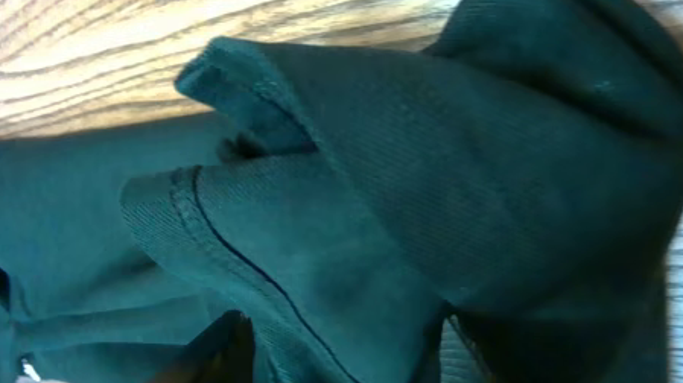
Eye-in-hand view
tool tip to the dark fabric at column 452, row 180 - 4 cm
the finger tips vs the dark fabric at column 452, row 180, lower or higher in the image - lower
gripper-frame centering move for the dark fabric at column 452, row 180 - right by 2 cm, then up by 3 cm
